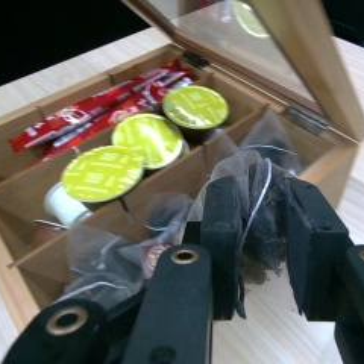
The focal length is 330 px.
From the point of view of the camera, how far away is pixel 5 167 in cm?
31.2

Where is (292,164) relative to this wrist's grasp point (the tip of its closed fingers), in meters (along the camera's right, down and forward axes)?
(0.056, -0.019, 0.126)

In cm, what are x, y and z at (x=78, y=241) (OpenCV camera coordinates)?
(-6.0, 3.5, 20.5)

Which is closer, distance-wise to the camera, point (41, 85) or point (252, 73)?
point (252, 73)

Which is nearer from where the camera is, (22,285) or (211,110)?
(22,285)

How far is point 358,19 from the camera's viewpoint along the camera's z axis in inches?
58.05

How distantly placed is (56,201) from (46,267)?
58mm

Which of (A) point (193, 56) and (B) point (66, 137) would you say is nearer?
(B) point (66, 137)

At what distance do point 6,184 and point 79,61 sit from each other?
31.4 cm

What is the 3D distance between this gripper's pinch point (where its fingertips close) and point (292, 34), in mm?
80

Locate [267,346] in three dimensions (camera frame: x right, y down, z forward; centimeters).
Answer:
(5.7, 11.0, 21.3)

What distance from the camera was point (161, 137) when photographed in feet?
0.864

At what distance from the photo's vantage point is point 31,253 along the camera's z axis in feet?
0.659

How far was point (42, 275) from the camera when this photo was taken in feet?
0.699

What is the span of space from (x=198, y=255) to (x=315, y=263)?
0.089 ft

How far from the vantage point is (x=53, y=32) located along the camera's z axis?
0.732 metres

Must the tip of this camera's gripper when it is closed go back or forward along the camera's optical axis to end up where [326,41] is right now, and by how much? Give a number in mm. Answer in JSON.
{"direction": "forward", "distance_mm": 36}

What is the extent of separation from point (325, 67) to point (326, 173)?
0.078 metres

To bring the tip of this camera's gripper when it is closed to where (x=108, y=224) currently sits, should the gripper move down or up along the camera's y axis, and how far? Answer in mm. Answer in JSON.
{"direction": "down", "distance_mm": 22}

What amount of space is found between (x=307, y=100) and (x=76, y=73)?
0.359 m

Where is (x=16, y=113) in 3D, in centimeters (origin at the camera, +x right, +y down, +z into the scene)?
(-13.8, -5.8, 29.9)

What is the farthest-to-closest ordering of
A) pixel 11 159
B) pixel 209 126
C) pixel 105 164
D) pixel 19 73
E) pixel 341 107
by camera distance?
pixel 19 73 > pixel 11 159 > pixel 209 126 > pixel 105 164 > pixel 341 107

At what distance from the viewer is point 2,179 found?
31.7 centimetres

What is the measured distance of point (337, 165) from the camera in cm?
21.2

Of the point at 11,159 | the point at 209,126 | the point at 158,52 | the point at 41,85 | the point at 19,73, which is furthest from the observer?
the point at 19,73

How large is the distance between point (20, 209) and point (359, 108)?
24.8 cm

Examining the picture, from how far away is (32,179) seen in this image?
0.255m
